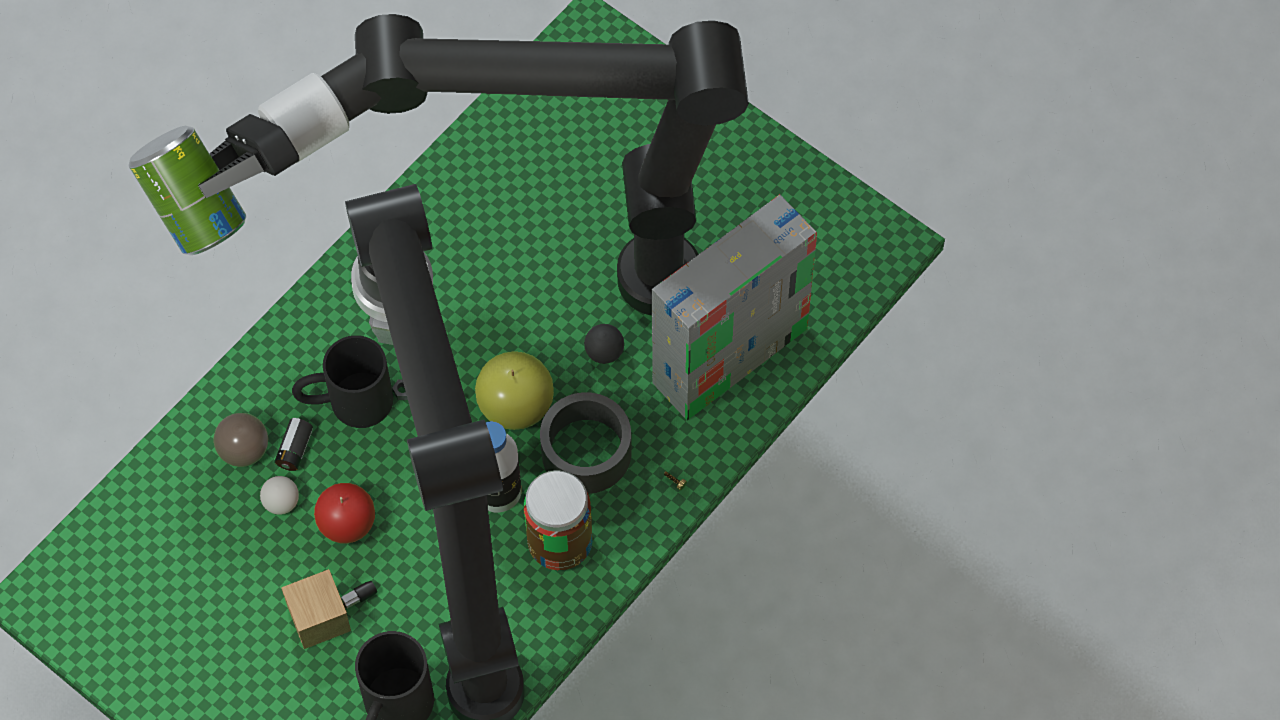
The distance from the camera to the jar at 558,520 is 2.9 metres.
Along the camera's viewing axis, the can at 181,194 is 2.9 metres out.
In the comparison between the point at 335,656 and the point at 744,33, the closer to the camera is the point at 335,656.
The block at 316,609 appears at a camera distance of 3.0 metres.
